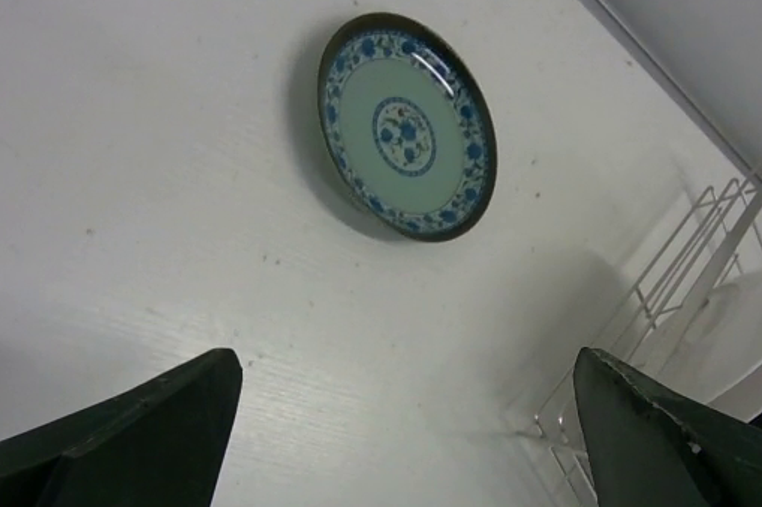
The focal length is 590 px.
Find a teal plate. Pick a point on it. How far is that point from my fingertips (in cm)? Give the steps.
Where the fingertips would meet: pixel (403, 361), depth ≈ 14.9 cm
Teal plate: pixel (403, 112), depth ≈ 38.2 cm
Forward = object depth − fingertip depth = 38.2 − 14.9 = 23.3 cm
Right of the fingertips ≈ -0.9 cm
Down from the fingertips ≈ -13.7 cm
Total distance = √(forward² + right² + down²) = √(23.3² + (-0.9)² + (-13.7)²) = 27.0 cm
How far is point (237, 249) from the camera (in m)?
0.310
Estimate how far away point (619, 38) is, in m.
0.563
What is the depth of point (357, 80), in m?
0.362
